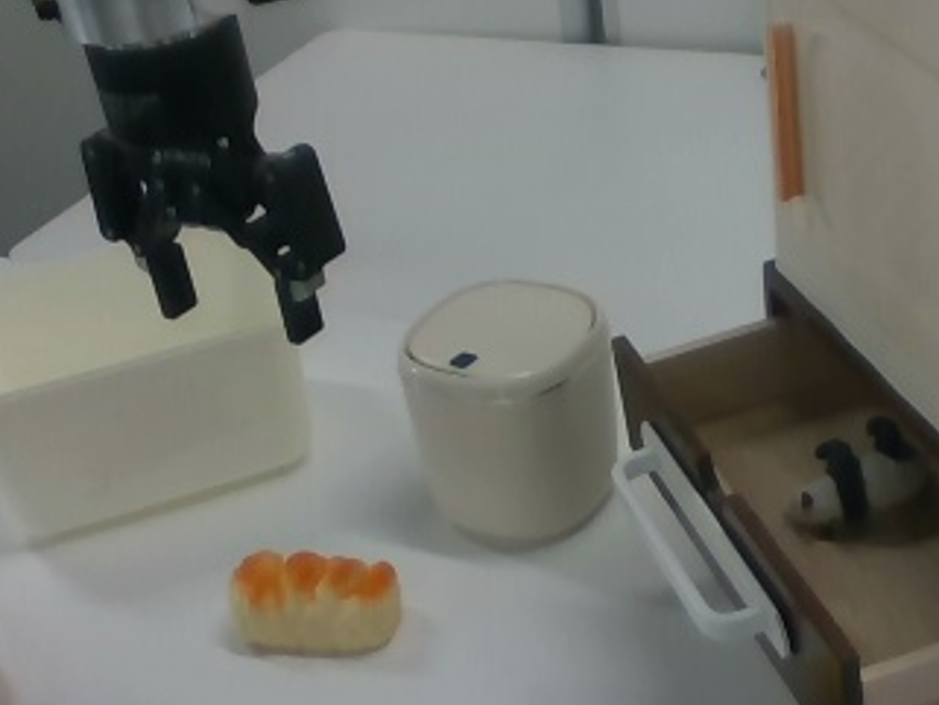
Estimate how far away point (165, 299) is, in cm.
95.3
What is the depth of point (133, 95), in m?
0.841
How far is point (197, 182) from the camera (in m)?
0.874
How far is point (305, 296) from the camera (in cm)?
89.5
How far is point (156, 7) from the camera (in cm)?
81.2
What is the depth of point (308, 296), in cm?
89.7
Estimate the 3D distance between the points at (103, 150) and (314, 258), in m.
0.138
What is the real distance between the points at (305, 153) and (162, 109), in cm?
7.0
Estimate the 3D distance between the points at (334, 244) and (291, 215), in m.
0.032
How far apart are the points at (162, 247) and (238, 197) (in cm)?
8.9
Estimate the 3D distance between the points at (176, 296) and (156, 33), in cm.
18.0
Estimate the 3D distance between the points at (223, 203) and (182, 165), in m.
0.031
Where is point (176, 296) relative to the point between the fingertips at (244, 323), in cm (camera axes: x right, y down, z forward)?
-3.9, -1.5, 1.7
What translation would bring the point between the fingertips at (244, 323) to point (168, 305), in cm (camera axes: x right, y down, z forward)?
-4.3, -1.0, 1.3
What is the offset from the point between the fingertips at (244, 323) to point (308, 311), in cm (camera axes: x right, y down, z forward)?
4.0, -0.3, -4.3
